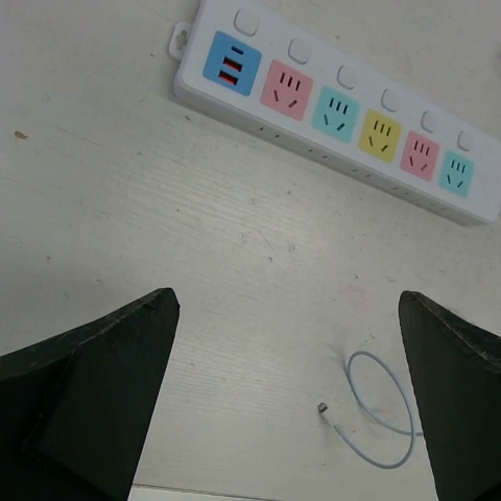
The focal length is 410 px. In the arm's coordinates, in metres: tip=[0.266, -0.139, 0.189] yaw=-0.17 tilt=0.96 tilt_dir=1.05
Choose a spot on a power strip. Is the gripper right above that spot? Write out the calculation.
Power strip: pixel (340, 116)
Spot straight below the gripper: (192, 274)
Error right in the image ≈ 0.104 m
Error up in the image ≈ 0.121 m
Image right, in the arm's axes = (cos(yaw), sin(yaw)) = (cos(-0.17), sin(-0.17)) = (0.986, -0.169)
Image up, in the arm's axes = (-sin(yaw), cos(yaw)) = (0.169, 0.986)
Move = error right × image right + error up × image up = 0.104 × (0.986, -0.169) + 0.121 × (0.169, 0.986) = (0.123, 0.102) m
Target = tip + move = (0.266, -0.139) + (0.123, 0.102) = (0.389, -0.037) m
Distance to move = √(0.123² + 0.102²) = 0.160 m
Lined up (within 0.02 m)? 0.160 ≥ 0.02, so no
